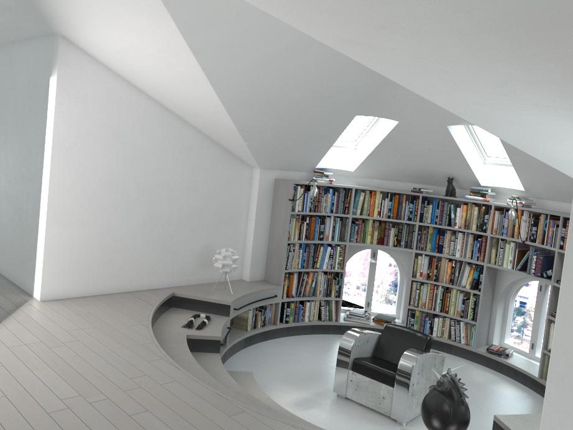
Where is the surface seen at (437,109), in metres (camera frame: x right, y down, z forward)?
(1.72, -1.20, 6.24)

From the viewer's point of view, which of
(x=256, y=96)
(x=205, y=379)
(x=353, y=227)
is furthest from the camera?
(x=353, y=227)

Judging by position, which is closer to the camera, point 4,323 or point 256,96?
point 4,323

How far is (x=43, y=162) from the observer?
541cm

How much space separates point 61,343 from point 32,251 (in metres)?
1.53

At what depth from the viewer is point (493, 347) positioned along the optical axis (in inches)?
280

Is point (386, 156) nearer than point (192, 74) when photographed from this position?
No

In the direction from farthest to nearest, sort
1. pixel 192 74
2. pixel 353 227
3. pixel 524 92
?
1. pixel 353 227
2. pixel 192 74
3. pixel 524 92

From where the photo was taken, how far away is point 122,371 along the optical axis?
4.05m

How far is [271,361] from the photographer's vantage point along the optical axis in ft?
21.1

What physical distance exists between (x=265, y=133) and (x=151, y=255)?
1.89m

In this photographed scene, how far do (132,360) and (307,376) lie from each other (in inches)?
94.6

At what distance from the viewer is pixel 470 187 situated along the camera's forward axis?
744cm

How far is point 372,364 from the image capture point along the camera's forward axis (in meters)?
5.47

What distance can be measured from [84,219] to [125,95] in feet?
4.45

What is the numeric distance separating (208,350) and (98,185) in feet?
6.67

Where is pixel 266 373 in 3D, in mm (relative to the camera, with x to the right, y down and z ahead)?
(-221, 1724, 6068)

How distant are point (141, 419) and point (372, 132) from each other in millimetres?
4858

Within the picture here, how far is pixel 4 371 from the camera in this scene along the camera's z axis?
151 inches

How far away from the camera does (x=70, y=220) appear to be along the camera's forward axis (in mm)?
5539

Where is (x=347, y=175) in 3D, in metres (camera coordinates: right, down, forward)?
(0.85, -0.56, 7.73)

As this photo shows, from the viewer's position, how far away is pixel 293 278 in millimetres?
7342
